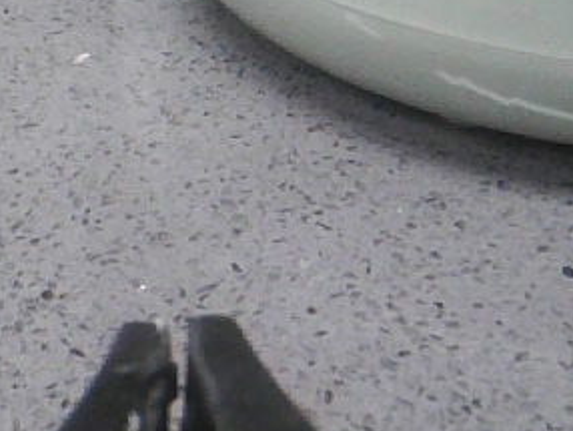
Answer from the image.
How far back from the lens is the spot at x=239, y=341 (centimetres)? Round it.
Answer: Approx. 11 centimeters.
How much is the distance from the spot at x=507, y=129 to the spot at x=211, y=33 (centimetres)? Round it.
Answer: Approx. 10 centimeters.
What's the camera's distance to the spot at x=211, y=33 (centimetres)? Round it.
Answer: Approx. 29 centimeters.
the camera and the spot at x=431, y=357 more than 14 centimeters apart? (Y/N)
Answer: Y.
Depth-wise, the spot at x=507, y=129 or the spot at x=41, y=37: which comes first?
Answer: The spot at x=507, y=129.
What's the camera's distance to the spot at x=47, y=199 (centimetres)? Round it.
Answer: Approx. 22 centimeters.
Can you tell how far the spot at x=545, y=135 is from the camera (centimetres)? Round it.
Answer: Approx. 23 centimeters.
